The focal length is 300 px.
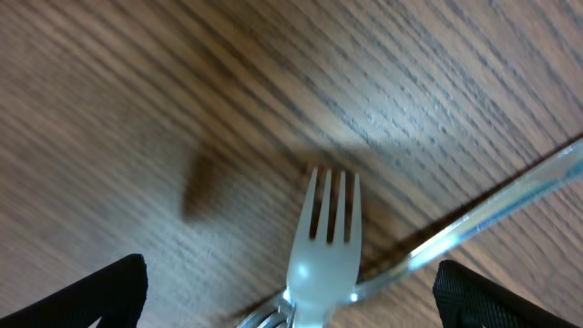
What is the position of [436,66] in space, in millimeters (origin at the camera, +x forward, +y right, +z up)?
(100, 49, 33)

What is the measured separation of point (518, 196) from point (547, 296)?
0.167 feet

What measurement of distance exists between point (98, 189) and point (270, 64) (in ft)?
0.259

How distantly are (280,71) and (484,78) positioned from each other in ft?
0.231

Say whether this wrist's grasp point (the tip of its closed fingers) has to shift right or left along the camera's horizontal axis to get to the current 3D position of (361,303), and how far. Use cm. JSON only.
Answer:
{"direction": "right", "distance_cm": 3.0}

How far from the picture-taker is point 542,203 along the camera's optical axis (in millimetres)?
114

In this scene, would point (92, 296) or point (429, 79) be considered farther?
point (429, 79)

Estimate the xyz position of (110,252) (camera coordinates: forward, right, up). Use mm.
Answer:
(117, -73, -35)

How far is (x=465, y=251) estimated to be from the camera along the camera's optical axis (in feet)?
0.391

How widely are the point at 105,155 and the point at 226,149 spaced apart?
4.4cm

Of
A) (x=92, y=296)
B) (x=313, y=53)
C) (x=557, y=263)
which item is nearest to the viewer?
(x=92, y=296)

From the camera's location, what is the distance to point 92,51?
0.097 meters

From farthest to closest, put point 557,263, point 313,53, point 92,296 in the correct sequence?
point 557,263 → point 313,53 → point 92,296

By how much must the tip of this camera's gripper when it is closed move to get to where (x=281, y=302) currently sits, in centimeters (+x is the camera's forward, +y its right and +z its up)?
(2.8, -0.4, -2.4)

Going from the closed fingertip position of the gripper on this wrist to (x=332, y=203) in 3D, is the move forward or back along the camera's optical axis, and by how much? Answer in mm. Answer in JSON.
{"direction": "forward", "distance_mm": 17}

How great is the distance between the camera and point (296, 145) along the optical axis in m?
0.107

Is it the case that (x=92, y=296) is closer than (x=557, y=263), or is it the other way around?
(x=92, y=296)

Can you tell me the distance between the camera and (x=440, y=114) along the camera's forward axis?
0.343 feet

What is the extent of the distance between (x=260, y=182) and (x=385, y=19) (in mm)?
70

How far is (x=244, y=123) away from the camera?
0.342 ft

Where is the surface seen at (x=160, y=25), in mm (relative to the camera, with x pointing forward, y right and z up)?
(95, -43, 45)

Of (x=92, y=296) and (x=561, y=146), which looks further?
(x=561, y=146)

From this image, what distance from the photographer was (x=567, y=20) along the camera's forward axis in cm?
9.7

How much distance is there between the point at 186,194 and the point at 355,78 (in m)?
0.074

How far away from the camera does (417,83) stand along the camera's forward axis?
0.333 ft

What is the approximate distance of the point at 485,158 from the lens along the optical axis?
0.358 ft

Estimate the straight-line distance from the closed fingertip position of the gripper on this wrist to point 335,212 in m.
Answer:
0.029
